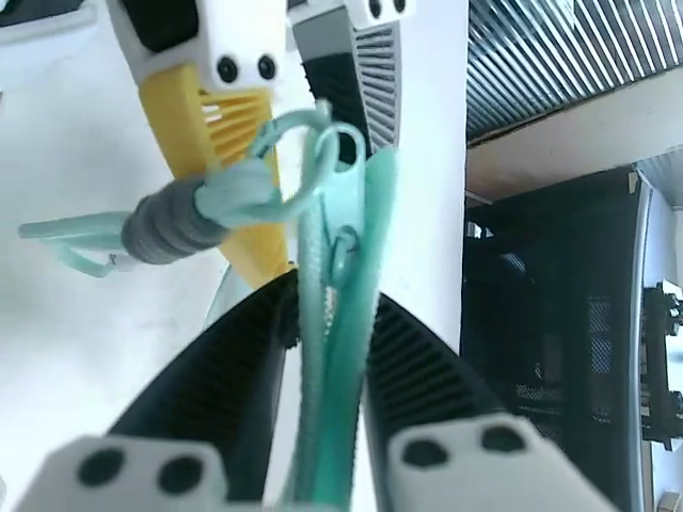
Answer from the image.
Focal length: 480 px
1. How far does the spot at pixel x=124, y=101 lie from the point of view of this shot?
A) 16.2 centimetres
B) 32.1 centimetres
B
2. farther from camera: the spot at pixel x=110, y=56 or the spot at pixel x=162, y=85?
A) the spot at pixel x=110, y=56
B) the spot at pixel x=162, y=85
A
3. Depth ordering question: the spot at pixel x=75, y=289 in front of the spot at pixel x=426, y=212 relative to the camera?
A) No
B) Yes
B
4. Find the real distance, not the image one, between the spot at pixel x=124, y=101 and the spot at pixel x=444, y=166.
A) 30.3 centimetres
B) 44.2 centimetres
C) 64.3 centimetres
B
5. The spot at pixel x=68, y=428 and the spot at pixel x=444, y=166: which of them is farther from the lens?
A) the spot at pixel x=68, y=428
B) the spot at pixel x=444, y=166
B
